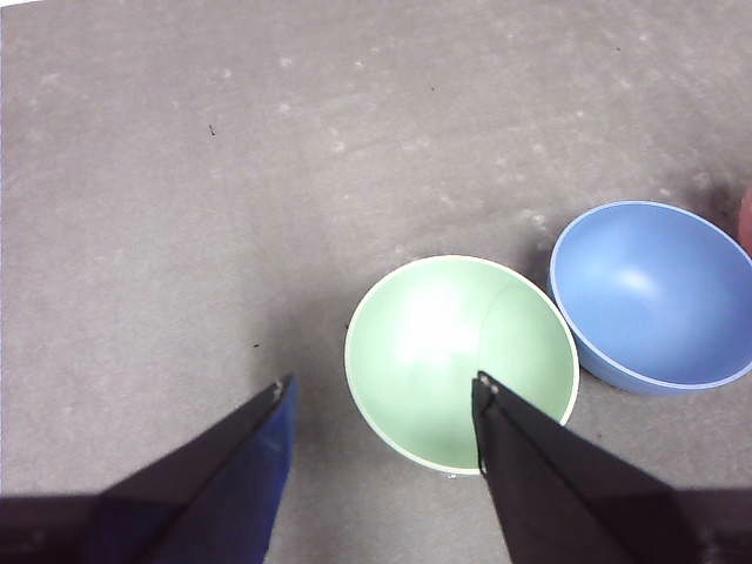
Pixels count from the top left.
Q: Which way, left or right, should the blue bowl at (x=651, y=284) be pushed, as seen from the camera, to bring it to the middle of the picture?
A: Left
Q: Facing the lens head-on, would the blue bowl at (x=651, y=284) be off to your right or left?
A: Left
